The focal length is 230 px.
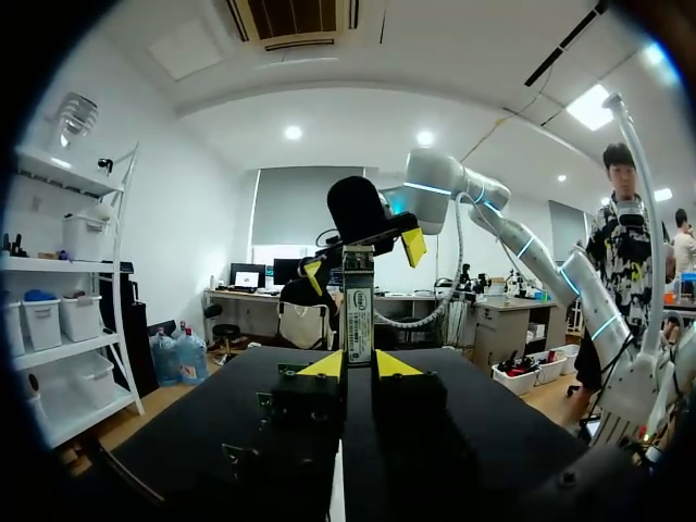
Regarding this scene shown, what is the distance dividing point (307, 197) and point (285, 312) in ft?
6.046

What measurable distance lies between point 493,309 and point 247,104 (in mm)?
2888

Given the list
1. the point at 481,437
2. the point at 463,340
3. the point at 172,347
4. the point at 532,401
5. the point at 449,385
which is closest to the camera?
the point at 481,437

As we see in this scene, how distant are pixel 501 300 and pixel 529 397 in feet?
3.347

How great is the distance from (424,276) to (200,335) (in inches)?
119.92

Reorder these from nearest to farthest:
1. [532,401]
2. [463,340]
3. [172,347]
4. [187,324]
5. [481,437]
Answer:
1. [481,437]
2. [532,401]
3. [172,347]
4. [187,324]
5. [463,340]

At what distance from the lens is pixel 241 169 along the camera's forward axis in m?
2.982

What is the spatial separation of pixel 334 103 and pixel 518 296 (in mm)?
3092

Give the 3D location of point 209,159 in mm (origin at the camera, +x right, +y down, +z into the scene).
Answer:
(-1884, -1344, 2205)

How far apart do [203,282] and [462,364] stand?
282.6 centimetres

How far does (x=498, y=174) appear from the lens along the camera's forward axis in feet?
8.805

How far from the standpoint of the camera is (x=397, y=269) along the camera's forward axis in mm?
3093

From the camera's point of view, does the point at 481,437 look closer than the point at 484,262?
Yes

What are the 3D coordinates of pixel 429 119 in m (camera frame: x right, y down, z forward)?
(0.680, -1.421, 1.810)

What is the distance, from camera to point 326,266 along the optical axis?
0.899 ft

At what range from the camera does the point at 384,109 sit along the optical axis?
174.3cm

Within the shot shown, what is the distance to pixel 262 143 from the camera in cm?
230.3

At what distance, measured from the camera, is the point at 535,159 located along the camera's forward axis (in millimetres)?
2012

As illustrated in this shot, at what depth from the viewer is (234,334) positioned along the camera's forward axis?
2.079 m

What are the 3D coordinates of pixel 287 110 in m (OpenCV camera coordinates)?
(-0.675, -1.477, 1.732)

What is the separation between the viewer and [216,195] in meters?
2.520

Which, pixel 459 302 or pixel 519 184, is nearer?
pixel 459 302

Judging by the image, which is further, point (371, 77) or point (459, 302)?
point (459, 302)
